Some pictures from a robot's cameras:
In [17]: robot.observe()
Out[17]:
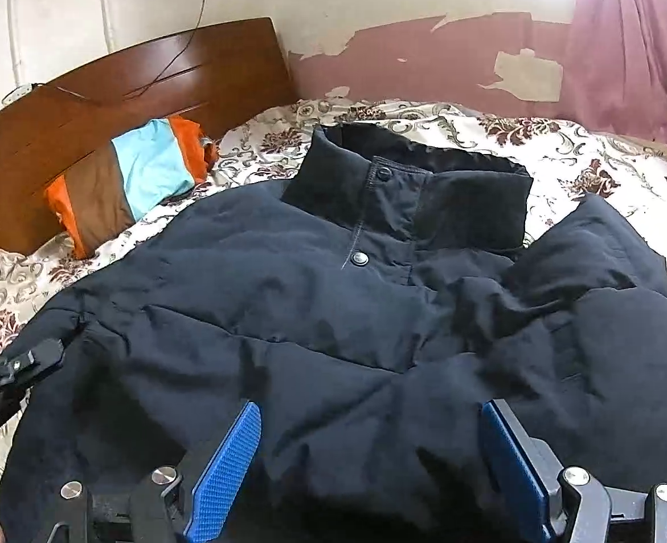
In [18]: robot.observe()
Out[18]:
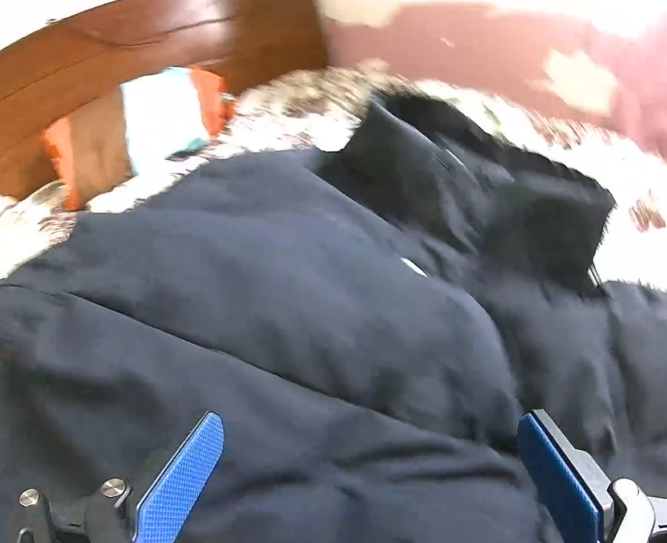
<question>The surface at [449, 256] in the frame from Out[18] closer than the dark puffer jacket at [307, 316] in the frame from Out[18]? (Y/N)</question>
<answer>N</answer>
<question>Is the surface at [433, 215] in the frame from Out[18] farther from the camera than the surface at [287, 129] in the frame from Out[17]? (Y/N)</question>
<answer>N</answer>
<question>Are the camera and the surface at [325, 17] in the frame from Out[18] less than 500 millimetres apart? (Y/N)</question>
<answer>N</answer>
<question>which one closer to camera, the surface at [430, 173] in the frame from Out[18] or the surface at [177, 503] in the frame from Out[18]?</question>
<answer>The surface at [177, 503] in the frame from Out[18]</answer>
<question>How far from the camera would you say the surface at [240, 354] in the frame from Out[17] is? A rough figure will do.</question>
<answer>205 millimetres</answer>
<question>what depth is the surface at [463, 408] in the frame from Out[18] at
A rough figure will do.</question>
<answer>138 millimetres</answer>
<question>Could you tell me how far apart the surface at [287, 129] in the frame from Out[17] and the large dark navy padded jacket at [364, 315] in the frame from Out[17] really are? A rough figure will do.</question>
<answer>1000 millimetres</answer>
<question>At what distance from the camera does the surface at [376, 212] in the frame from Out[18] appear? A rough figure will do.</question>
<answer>233 millimetres</answer>
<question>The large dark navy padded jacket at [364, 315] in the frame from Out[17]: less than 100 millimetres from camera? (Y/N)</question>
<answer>N</answer>
